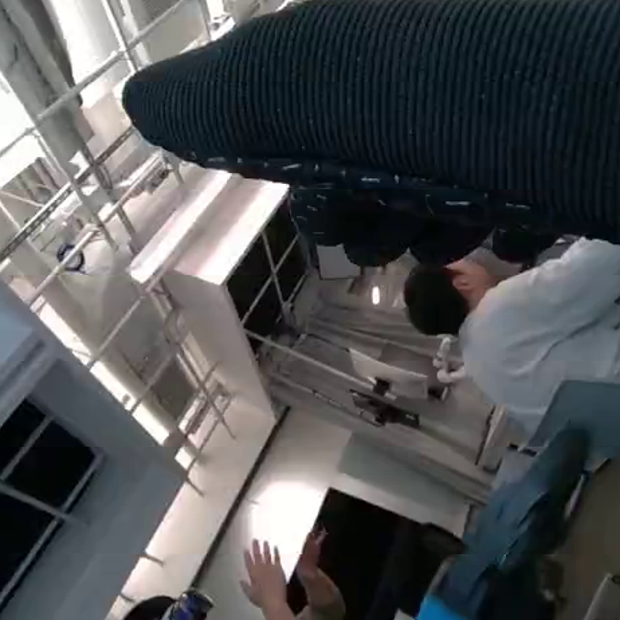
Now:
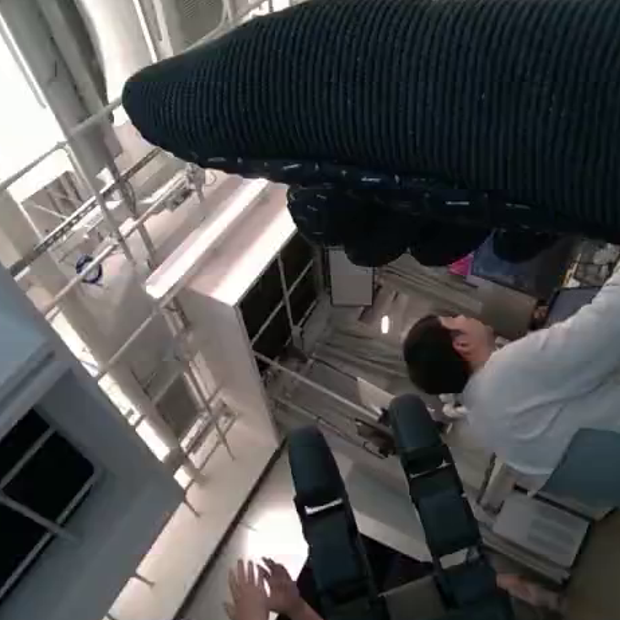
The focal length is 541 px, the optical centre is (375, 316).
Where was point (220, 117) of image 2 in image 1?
on the gripper
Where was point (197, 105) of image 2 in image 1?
on the gripper
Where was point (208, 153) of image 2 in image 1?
on the gripper
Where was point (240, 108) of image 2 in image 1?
on the gripper
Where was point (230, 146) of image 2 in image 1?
on the gripper
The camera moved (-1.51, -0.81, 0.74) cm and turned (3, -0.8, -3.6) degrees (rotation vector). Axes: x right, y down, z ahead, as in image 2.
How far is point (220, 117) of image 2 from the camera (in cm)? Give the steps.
In image 1: it moves with the camera, so can't triangulate
Depth ≈ 8.0 cm
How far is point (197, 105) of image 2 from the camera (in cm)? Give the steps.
In image 1: it moves with the camera, so can't triangulate
Depth ≈ 8.0 cm
